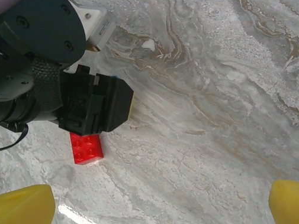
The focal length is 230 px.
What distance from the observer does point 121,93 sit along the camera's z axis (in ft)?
0.800

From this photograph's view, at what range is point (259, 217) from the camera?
0.247 metres

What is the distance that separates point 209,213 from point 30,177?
0.785ft

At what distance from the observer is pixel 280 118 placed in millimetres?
271

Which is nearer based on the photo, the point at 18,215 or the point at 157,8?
the point at 18,215

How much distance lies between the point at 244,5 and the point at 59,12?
0.942 ft

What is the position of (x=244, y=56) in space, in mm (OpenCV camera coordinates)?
(128, -75, 304)

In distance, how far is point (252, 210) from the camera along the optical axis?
9.87 inches

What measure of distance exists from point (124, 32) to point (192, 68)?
127 mm

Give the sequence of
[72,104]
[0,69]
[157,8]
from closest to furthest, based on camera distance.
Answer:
[0,69] → [72,104] → [157,8]

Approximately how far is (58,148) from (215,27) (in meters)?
0.281

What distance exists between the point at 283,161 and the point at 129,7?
1.030 ft

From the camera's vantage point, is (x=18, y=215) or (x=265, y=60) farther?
(x=265, y=60)

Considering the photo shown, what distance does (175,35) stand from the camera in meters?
0.337

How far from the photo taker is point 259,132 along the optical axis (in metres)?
0.272

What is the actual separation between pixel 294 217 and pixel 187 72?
25.5 cm

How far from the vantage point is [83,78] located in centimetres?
21.4

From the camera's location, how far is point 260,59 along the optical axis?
11.72 inches

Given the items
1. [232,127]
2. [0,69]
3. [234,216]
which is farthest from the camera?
[232,127]

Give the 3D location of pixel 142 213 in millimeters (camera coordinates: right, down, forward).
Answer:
(-8, 120, 277)

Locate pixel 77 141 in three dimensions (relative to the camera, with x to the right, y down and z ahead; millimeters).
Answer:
(-91, 37, 300)

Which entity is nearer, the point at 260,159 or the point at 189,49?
the point at 260,159

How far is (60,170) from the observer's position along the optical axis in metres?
0.316
